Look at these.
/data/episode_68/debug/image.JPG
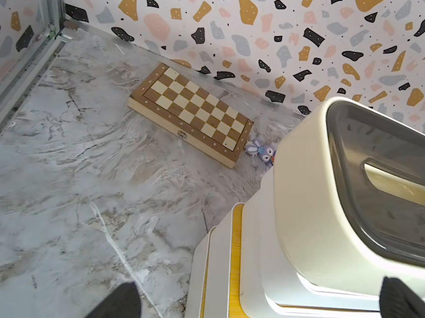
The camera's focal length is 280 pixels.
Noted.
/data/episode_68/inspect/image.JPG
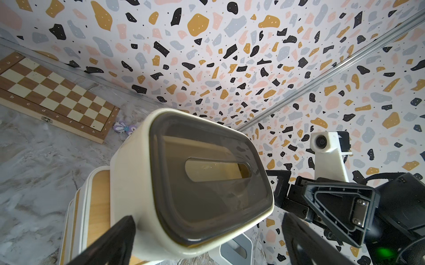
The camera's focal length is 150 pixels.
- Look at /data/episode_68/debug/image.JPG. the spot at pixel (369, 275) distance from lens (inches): 5.8
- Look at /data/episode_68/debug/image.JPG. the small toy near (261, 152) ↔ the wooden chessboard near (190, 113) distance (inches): 6.7
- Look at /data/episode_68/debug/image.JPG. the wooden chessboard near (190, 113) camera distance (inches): 23.1
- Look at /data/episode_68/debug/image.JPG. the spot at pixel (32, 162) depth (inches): 19.2
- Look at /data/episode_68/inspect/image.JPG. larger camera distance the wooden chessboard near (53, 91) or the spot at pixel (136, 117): spot at pixel (136, 117)
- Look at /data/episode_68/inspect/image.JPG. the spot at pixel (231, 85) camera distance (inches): 27.1
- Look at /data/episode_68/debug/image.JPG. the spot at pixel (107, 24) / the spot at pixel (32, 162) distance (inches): 13.2
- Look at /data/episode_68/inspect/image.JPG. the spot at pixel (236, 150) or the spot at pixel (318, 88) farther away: spot at pixel (318, 88)
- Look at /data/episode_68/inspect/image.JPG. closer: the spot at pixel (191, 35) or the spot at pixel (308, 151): spot at pixel (191, 35)
